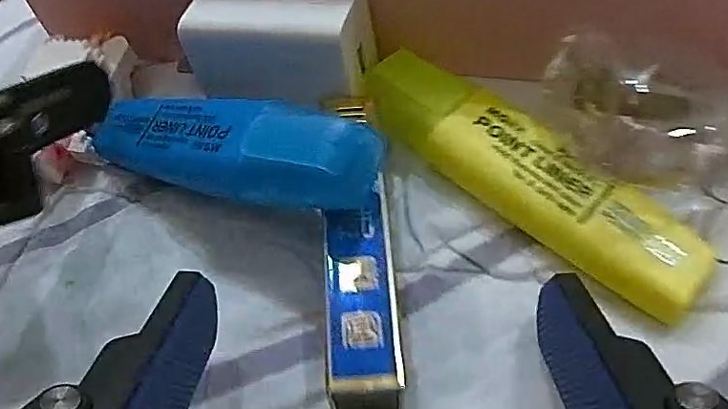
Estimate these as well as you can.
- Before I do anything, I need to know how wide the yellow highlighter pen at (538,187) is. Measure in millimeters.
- Maybe 23 mm.
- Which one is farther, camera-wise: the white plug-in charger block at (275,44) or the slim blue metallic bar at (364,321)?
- That's the white plug-in charger block.
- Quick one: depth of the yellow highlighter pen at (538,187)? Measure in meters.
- 0.130 m from the camera.
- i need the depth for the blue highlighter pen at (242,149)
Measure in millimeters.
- Roughly 131 mm.
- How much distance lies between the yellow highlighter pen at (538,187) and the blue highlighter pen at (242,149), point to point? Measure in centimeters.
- About 6.7 cm, straight-line.
